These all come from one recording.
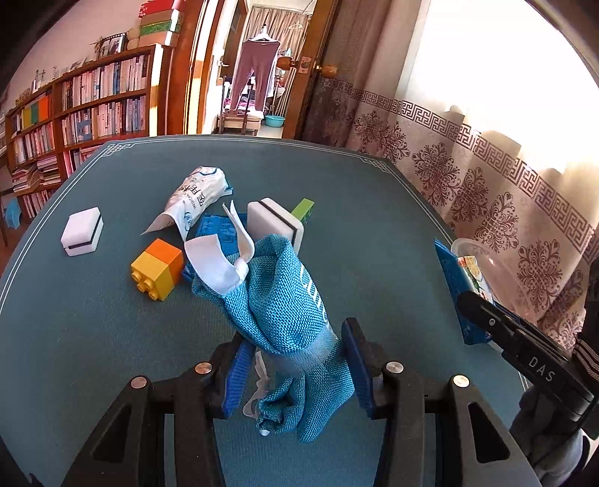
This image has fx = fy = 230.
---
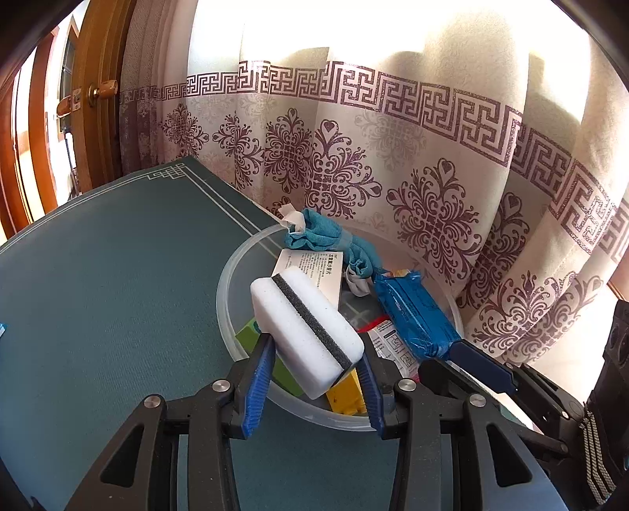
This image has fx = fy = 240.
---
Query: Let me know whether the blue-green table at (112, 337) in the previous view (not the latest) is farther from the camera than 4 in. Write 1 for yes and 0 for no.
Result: 1
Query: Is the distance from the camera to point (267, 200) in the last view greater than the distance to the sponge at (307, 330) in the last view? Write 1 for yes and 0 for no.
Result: 1
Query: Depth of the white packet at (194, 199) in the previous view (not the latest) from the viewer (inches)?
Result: 8.5
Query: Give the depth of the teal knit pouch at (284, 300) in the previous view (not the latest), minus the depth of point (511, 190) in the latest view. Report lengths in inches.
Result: -2.8
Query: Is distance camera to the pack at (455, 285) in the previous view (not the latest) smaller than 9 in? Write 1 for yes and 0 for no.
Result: 1
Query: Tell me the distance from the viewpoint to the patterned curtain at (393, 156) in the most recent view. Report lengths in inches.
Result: 9.5
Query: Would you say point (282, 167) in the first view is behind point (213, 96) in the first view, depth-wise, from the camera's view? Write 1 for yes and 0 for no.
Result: 0
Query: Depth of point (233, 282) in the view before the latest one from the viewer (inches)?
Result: 3.4
